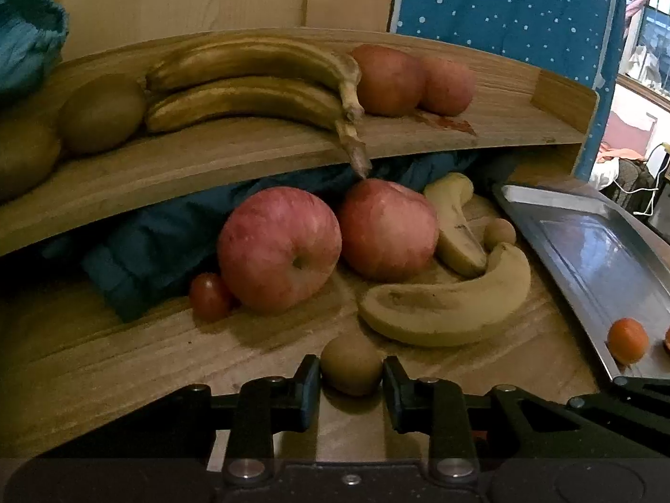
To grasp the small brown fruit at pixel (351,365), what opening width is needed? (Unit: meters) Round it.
0.03 m
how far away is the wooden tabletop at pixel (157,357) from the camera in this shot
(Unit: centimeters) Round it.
16 cm
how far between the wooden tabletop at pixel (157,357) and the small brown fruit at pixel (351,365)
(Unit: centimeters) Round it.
10 cm
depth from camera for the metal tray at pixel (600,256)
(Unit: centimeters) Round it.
29 cm
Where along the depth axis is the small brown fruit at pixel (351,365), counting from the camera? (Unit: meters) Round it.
0.14 m
